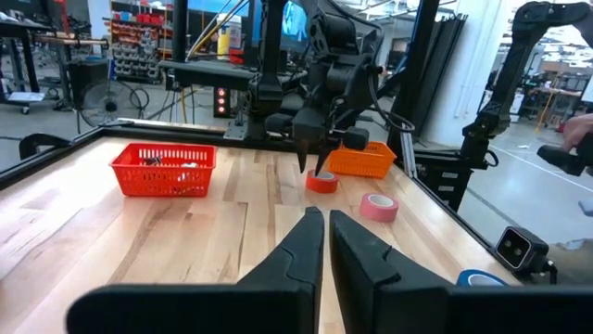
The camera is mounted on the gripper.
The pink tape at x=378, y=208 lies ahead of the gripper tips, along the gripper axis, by 14 in.
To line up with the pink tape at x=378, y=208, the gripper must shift right.
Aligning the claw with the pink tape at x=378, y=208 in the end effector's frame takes 5 in right and 7 in down.
